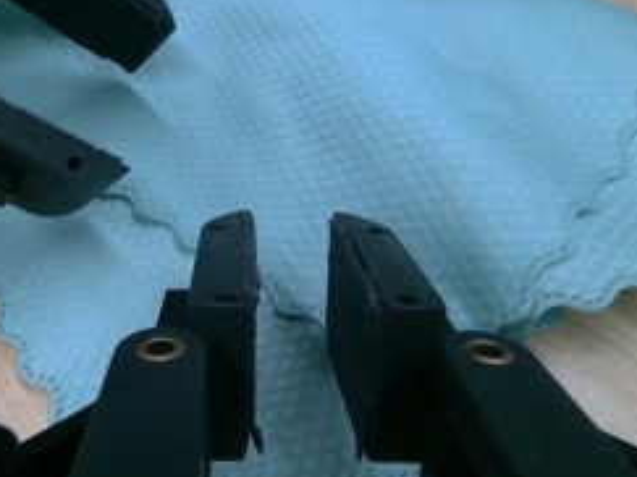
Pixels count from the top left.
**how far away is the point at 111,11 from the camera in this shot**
130mm

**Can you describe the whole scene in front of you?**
Light blue fabric with a quilted-looking texture and scalloped edges is spread in overlapping layers on a light, wood-like surface. Two black gripper jaws reach in from the bottom of the view, on either side of one of the fabric's edges. Two more dark, angular parts reach in from the left.

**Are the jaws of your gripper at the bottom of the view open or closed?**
They are open, with a gap between them.

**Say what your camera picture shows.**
Black gripper jaws are above light blue, textured fabric with wavy edges, with more black gripper-like parts at the left.

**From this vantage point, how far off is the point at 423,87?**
134mm

